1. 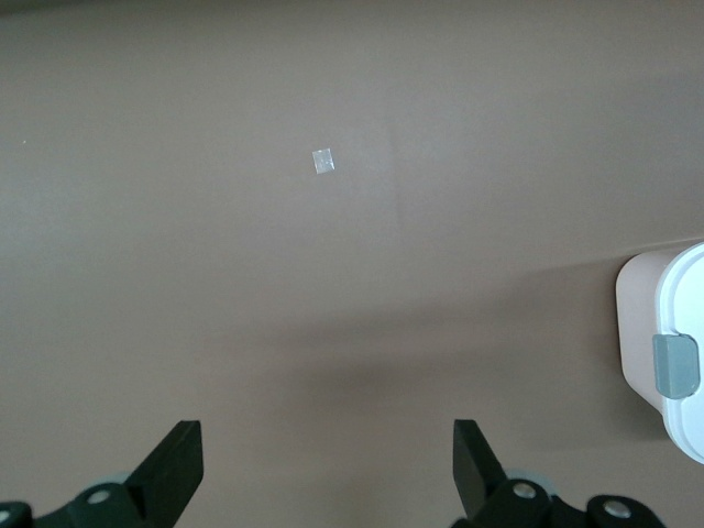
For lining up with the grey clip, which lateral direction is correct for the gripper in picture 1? right
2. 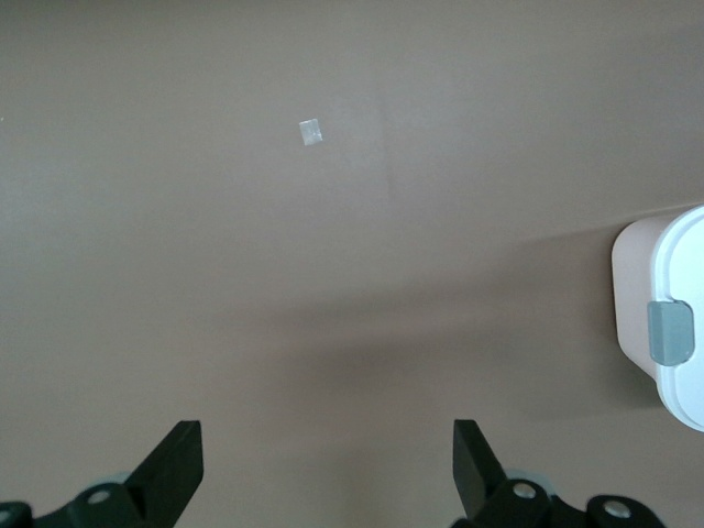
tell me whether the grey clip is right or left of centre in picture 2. right
